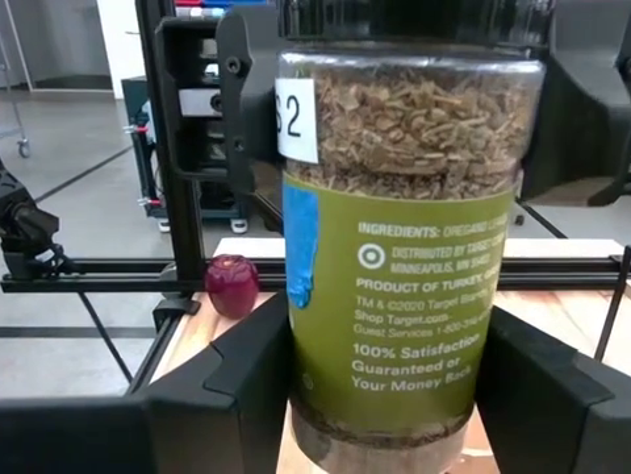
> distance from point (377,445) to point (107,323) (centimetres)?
roughly 197cm
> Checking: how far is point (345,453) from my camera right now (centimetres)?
roughly 9cm
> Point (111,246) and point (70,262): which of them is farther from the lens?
point (111,246)
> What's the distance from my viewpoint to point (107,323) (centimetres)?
roughly 182cm
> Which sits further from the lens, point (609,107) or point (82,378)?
point (82,378)
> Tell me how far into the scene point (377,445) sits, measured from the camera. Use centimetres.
roughly 8cm
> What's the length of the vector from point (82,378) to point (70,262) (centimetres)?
roughly 106cm
